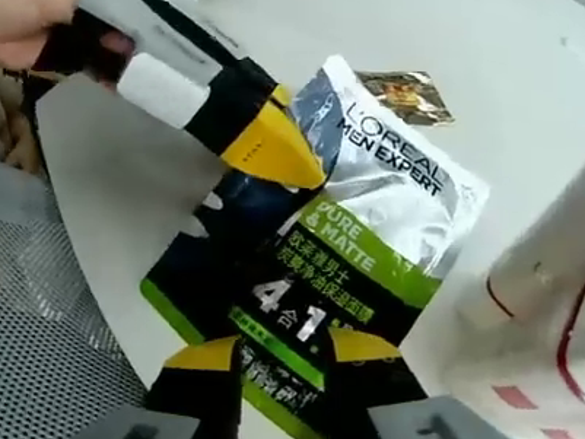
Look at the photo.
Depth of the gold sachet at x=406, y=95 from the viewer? ~19.6 centimetres
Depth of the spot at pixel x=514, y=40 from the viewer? ~24.5 centimetres
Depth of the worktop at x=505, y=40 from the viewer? ~24.3 centimetres
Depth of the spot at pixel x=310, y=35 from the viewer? ~24.7 centimetres
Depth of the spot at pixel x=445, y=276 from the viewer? ~13.4 centimetres
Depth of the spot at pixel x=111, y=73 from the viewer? ~8.9 centimetres
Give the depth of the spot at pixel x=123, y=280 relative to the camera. ~14.6 centimetres
